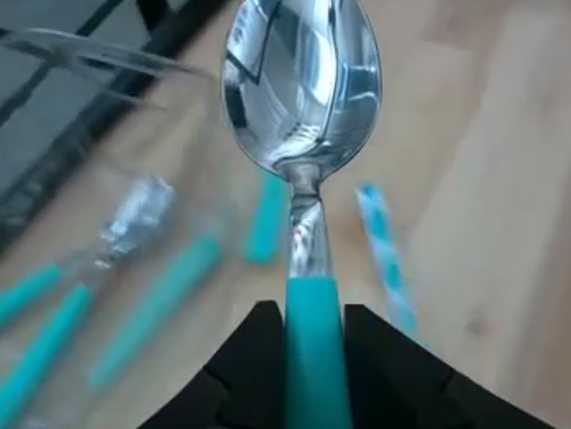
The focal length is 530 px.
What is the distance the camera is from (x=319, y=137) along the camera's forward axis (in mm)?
119

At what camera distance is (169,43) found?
45.7 centimetres

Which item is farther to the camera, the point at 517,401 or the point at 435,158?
the point at 435,158

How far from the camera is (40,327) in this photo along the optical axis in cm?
31.3

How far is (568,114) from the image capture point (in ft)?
1.181

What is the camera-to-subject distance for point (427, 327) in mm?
287

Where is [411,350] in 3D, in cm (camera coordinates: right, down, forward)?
(2.0, 2.1, 8.3)

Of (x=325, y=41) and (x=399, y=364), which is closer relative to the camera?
(x=399, y=364)

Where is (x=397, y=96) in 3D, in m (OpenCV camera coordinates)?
(0.081, -0.085, 0.393)

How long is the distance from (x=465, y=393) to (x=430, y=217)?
26.9cm

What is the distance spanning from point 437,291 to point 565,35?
0.239m

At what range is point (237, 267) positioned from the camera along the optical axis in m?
0.326

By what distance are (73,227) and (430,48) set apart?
11.74 inches

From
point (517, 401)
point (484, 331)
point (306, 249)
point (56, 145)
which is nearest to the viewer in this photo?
point (306, 249)

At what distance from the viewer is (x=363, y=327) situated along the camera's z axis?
93 mm

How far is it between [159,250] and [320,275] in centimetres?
24.8

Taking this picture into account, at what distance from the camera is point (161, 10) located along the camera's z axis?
498mm

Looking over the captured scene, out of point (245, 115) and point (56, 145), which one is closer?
point (245, 115)

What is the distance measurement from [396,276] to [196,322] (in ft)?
0.387

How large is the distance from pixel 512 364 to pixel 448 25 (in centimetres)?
27.8

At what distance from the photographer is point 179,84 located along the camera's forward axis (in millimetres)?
437

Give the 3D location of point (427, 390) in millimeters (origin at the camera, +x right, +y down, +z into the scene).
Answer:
(18, 23, 69)

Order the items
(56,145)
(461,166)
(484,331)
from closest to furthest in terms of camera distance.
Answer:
(484,331)
(461,166)
(56,145)
